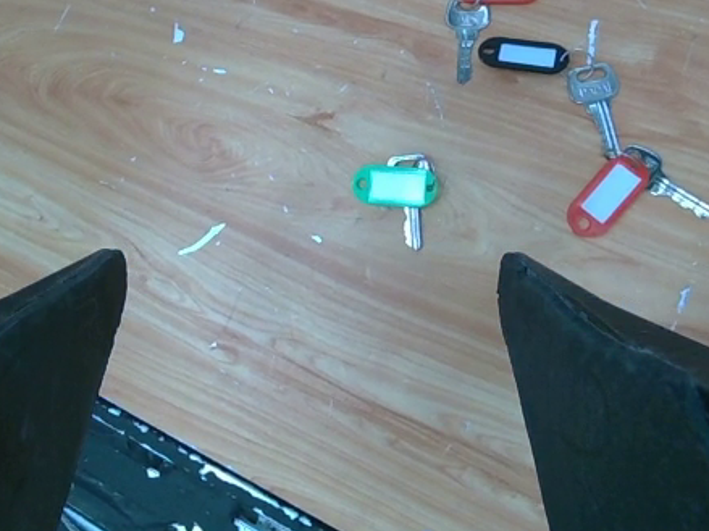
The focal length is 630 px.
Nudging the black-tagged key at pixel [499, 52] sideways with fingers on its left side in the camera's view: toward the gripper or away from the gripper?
away from the gripper

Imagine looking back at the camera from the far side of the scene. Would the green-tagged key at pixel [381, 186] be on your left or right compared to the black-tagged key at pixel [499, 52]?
right

